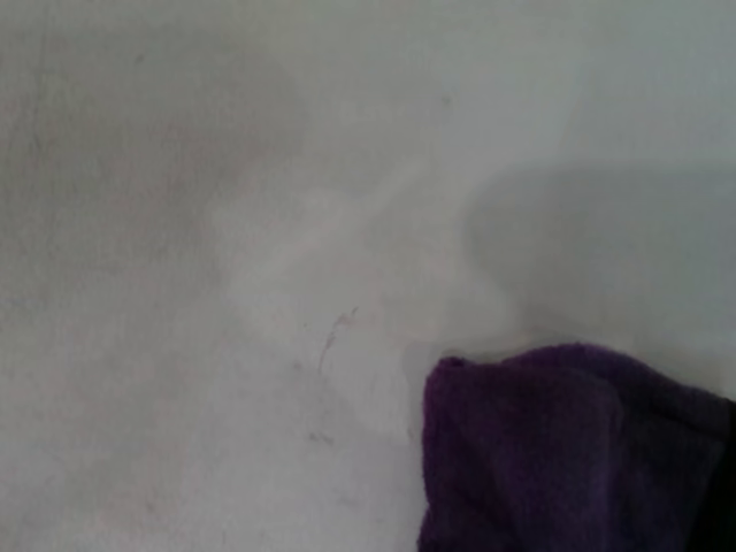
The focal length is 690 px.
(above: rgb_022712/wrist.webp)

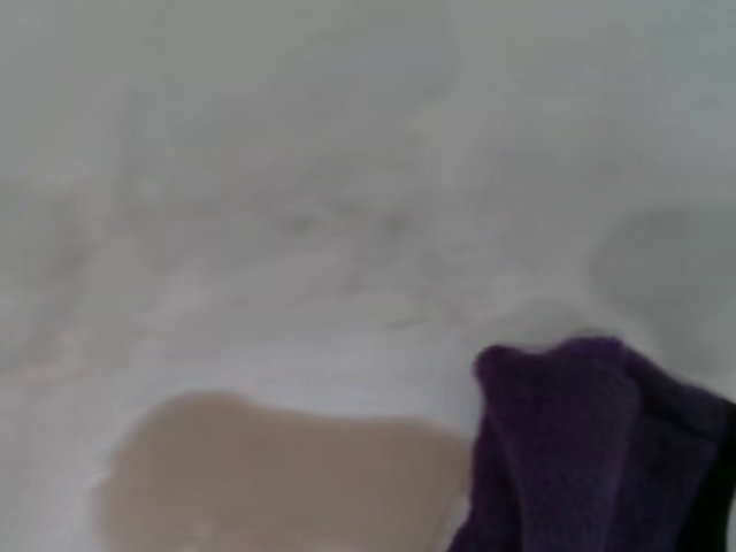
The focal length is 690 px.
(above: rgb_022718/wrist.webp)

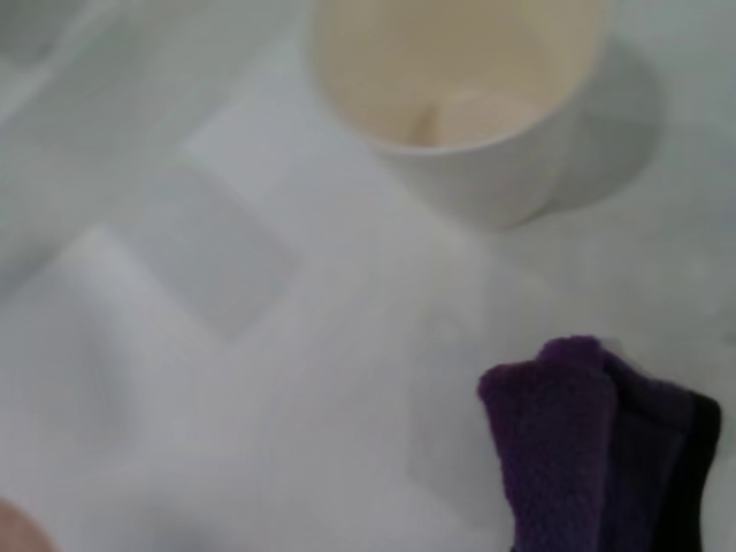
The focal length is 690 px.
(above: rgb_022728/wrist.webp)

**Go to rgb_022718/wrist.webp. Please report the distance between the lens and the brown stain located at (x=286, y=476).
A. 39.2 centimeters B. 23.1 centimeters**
B

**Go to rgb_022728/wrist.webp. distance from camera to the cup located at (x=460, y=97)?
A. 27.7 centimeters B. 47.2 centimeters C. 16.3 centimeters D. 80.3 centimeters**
A

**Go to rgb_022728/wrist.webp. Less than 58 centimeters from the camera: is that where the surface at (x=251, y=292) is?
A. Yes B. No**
A

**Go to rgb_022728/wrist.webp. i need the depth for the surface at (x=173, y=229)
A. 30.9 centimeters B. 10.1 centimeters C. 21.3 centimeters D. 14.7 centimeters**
A

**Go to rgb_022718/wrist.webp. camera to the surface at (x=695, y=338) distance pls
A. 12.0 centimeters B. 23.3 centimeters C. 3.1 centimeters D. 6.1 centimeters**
B

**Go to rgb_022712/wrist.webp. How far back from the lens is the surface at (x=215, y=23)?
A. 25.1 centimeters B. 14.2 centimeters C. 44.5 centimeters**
A

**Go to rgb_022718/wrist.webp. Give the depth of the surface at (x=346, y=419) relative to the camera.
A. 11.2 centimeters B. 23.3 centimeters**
B

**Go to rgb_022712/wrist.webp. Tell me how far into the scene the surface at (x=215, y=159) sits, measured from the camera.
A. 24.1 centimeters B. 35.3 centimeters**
A

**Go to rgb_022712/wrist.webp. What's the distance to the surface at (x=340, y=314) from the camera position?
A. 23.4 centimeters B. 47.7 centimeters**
A

